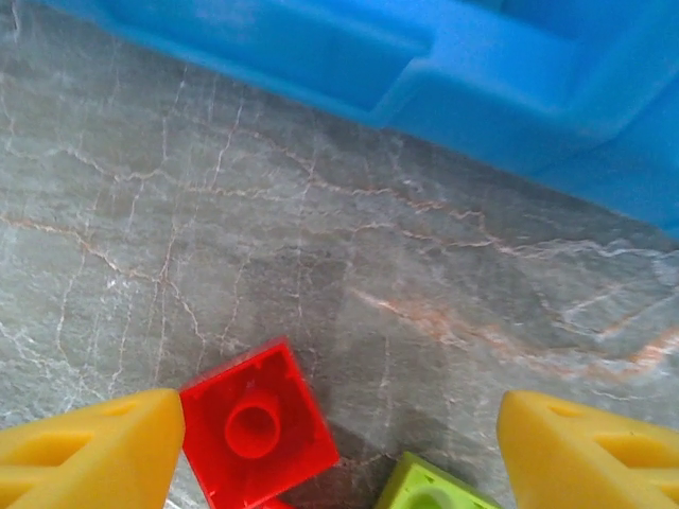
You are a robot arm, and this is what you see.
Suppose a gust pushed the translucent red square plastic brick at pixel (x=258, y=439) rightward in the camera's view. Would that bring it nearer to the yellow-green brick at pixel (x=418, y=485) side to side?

yes

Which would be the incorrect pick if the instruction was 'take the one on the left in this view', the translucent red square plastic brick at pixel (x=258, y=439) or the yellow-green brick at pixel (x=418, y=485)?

the yellow-green brick

